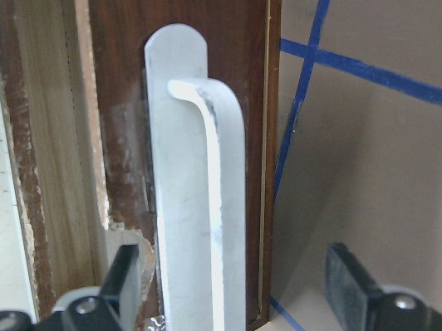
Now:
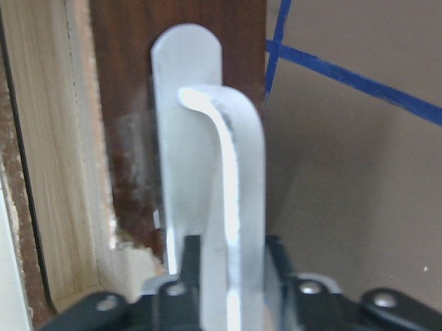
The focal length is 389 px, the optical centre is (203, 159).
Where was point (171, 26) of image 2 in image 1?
moved
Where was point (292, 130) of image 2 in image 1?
[330, 142]
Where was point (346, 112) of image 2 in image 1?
[394, 120]
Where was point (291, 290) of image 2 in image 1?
on the gripper
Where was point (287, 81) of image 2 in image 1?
[324, 89]
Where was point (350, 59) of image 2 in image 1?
[400, 62]
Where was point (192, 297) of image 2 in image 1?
on the gripper
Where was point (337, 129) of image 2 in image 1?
[384, 140]
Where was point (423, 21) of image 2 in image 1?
out of view
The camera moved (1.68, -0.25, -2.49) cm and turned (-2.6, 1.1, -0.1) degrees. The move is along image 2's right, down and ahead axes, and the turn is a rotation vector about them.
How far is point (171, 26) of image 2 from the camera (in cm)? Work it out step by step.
In image 1: it moved, so can't triangulate
Estimated depth ≈ 13.3 cm
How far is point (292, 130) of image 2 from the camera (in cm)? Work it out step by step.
In image 1: (330, 142)
Lens distortion: small
Corrected for the turn = (330, 142) rotated by (2.6, -1.1, 0.1) degrees = (322, 125)
Shift in x = 322 − 292 = 30 px
Pixels from centre = 322 − 203 = 119 px
Depth = (focal length × move right − pixels from centre × move ahead) / shift = (389 × 1.68 − 119 × (-2.49)) / 30 = (653.52 − (-296.31)) / 30 = 949.83 / 30 = 31.7 cm
